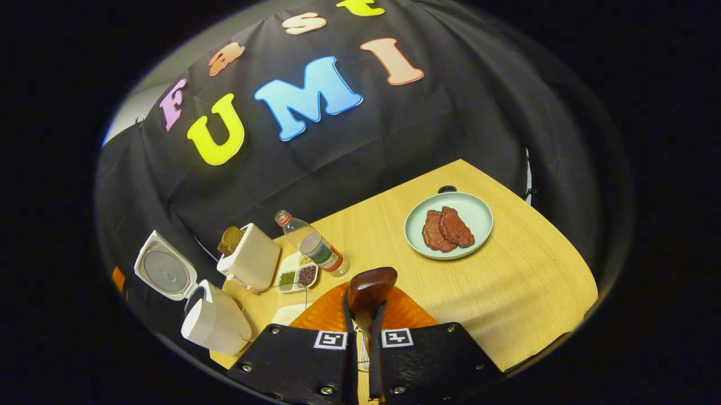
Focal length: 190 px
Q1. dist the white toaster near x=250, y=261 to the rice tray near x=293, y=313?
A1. Approximately 218 mm.

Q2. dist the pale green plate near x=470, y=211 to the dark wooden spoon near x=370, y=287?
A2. Approximately 352 mm.

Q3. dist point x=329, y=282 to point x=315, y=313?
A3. Approximately 340 mm.

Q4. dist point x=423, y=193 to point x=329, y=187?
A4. Approximately 354 mm.

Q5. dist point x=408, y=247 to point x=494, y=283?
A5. Approximately 208 mm.

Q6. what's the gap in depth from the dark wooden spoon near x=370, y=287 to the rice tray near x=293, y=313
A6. Around 252 mm, I think.

